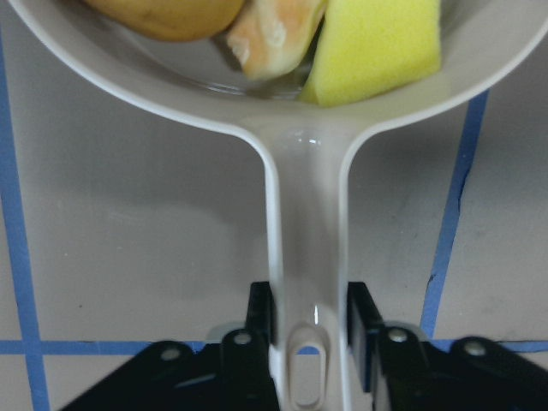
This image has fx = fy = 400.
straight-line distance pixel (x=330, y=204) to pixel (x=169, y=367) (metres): 0.088
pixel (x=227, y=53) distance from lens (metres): 0.189
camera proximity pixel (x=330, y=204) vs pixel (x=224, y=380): pixel (x=224, y=380)
